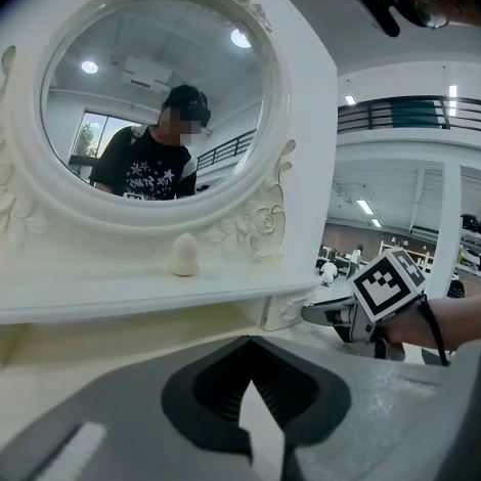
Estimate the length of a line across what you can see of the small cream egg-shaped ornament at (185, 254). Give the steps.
Actual size ≈ 3.9 cm
Endpoints: (169, 254), (198, 254)
Apparent size = 198 - 169 = 29 px
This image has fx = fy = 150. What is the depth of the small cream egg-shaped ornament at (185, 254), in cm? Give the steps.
Distance = focal length * actual size / apparent size = 150 * 3.9 / 29 = 20.2 cm
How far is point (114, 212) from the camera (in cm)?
15.7
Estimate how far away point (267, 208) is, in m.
0.325
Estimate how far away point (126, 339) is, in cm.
16.4
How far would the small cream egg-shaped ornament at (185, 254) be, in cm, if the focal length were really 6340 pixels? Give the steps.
Distance = focal length * actual size / apparent size = 6340 * 3.9 / 29 = 852.6 cm
